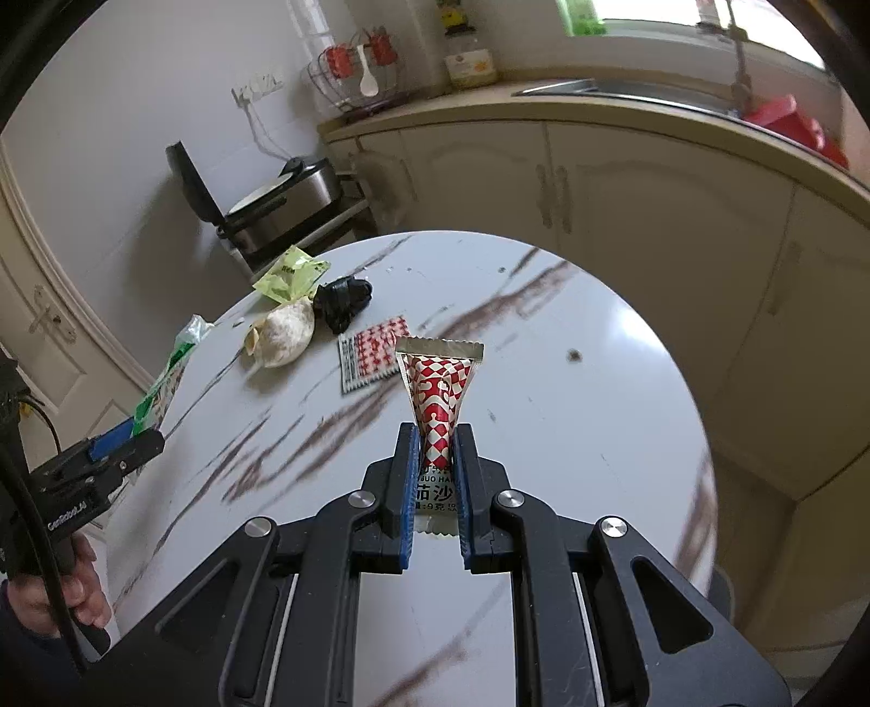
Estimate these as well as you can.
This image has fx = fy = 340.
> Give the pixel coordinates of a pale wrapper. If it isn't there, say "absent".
(283, 332)
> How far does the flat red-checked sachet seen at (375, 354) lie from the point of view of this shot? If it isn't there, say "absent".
roughly 10.1 in
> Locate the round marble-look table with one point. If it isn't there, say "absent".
(571, 338)
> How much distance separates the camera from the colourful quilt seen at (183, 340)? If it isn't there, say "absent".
absent
